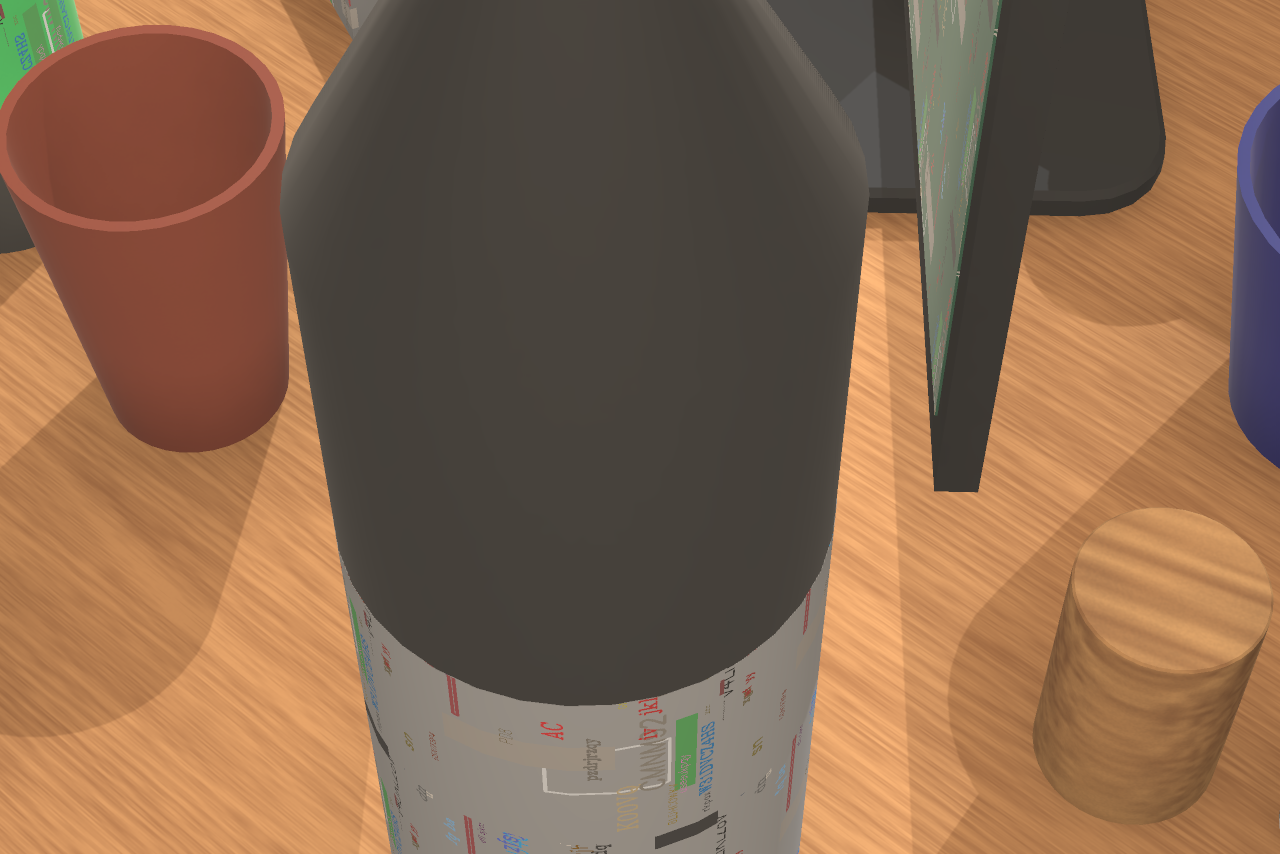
Check whether the distance from the camera to the cylinder at column 1149, row 663 exceeds 30in. Write 1 for yes and 0 for no.
=> 0
Quick one: depth of the spot at column 578, row 797, in inches?
=> 16.5in
Let me know the depth of the cup at column 174, row 279. Answer in inches.
=> 21.9in
Which is the more distant of the spot at column 277, row 106 and the spot at column 468, row 818?
=> the spot at column 277, row 106
Check which of the spot at column 547, row 824 and the spot at column 123, row 274 is farther from the camera.
=> the spot at column 123, row 274
How far into the scene is the spot at column 165, row 178, counting from the camera, in inches?
=> 24.0in
Looking at this photo, what's the depth of the spot at column 1201, row 224, in inches?
=> 26.3in
What distance is there between the cup at column 174, row 279 and the cylinder at column 1149, row 663, in inches?
=> 9.3in
